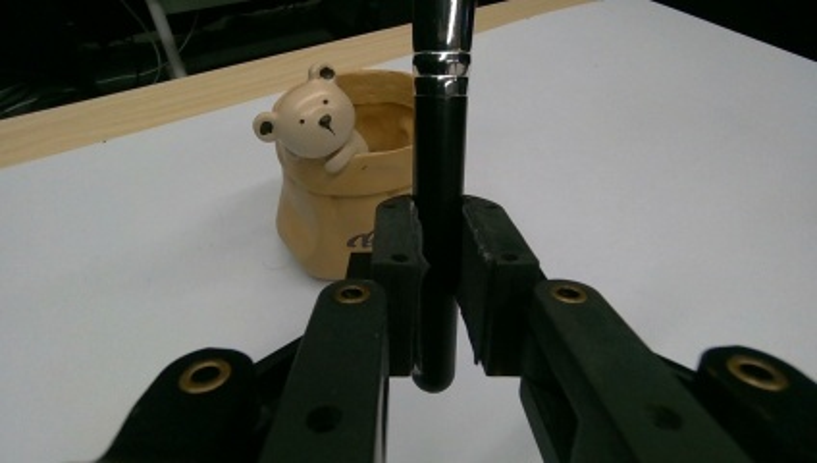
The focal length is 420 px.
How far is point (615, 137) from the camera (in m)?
0.305
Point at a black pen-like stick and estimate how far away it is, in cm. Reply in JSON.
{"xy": [432, 166], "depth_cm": 9.1}
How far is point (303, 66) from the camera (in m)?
0.391
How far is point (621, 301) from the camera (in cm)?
20.8
